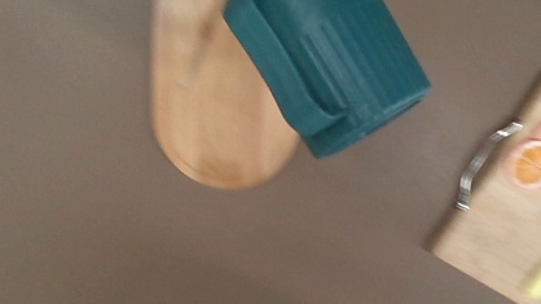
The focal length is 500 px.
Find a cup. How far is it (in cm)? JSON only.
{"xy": [308, 14], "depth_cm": 22.6}
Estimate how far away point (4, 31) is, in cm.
43.2
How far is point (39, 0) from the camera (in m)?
0.431
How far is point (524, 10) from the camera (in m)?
0.527
